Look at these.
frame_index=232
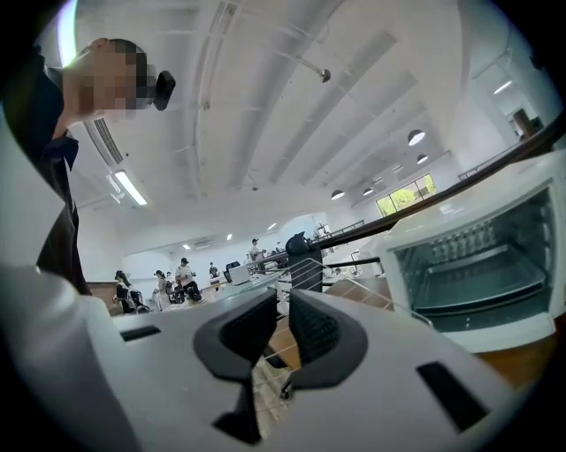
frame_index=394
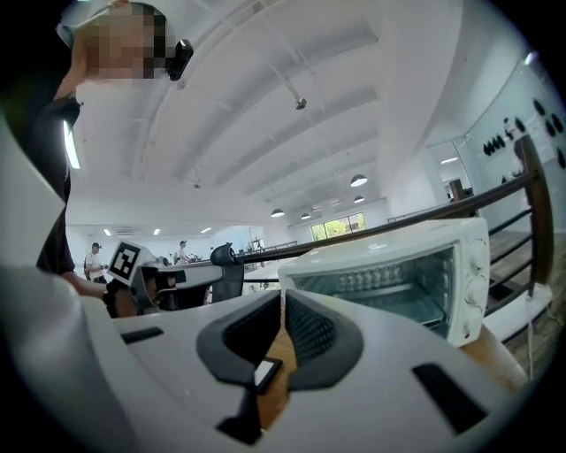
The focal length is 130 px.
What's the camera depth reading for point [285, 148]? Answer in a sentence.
Relative to the camera, point [285, 148] sits at a depth of 3.47 metres.
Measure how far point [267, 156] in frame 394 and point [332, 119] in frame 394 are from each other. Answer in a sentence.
The 3D distance between point [267, 156] in frame 394 and point [332, 119] in frame 394 comes to 2.03 metres.
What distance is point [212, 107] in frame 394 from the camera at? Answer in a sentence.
The image puts point [212, 107] in frame 394 at a depth of 1.81 metres.
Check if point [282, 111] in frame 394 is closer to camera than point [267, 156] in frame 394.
Yes
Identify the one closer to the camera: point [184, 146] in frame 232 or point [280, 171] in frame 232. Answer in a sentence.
Point [184, 146] in frame 232 and point [280, 171] in frame 232 differ in depth, and the closer of them is point [184, 146] in frame 232.
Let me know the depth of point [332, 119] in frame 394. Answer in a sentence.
Point [332, 119] in frame 394 lies at roughly 2.65 metres from the camera.
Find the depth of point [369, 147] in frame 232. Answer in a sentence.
By my estimate, point [369, 147] in frame 232 is 4.01 metres from the camera.
